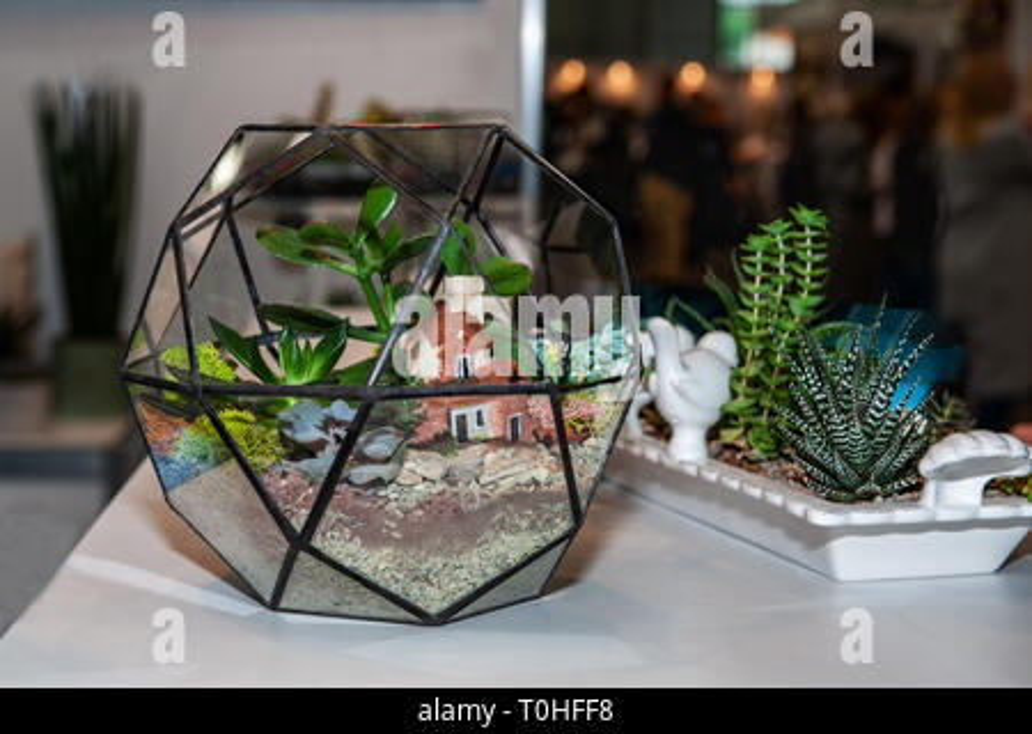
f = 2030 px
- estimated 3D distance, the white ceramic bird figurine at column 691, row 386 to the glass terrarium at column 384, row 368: 0.247 m.
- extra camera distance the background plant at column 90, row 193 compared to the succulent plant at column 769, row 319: 2.222 m.
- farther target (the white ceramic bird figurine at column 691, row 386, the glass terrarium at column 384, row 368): The white ceramic bird figurine.
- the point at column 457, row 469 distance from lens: 0.889 m.
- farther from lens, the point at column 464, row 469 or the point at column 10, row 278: The point at column 10, row 278.
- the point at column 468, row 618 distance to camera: 0.947 m.
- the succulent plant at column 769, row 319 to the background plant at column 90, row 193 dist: 2.384 m.
